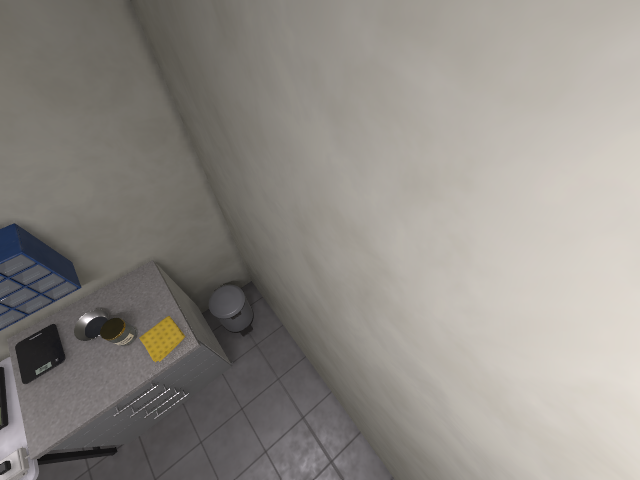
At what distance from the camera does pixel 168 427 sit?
6.214ft

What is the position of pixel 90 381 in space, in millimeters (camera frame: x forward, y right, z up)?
(1259, -1010, -623)

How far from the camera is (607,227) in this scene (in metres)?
0.191

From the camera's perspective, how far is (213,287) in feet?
7.133

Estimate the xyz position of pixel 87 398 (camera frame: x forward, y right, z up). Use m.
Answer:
(1.223, -0.994, -0.678)

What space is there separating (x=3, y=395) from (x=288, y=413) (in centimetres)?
146.8

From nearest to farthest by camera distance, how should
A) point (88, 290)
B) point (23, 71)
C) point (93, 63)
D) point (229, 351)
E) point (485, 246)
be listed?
point (485, 246) < point (23, 71) < point (93, 63) < point (88, 290) < point (229, 351)

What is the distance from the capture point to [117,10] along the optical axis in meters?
0.852

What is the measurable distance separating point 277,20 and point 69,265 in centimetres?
143.1

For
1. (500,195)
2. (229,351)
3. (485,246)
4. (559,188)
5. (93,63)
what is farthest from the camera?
(229,351)

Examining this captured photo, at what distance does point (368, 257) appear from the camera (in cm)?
49.1

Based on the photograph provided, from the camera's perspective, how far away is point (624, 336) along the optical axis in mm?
219

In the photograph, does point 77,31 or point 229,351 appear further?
point 229,351

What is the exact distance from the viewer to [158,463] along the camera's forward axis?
1.790 metres

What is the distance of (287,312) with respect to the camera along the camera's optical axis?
66.50 inches

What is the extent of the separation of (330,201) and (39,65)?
3.261 ft

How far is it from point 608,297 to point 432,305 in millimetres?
210

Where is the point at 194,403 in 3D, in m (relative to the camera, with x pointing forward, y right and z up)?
(1.972, -0.865, -1.127)

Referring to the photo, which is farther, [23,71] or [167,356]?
[167,356]

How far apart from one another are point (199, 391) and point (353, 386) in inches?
52.42

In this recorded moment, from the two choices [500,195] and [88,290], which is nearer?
[500,195]

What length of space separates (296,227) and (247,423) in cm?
178.5

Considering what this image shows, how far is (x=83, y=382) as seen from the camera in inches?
49.48
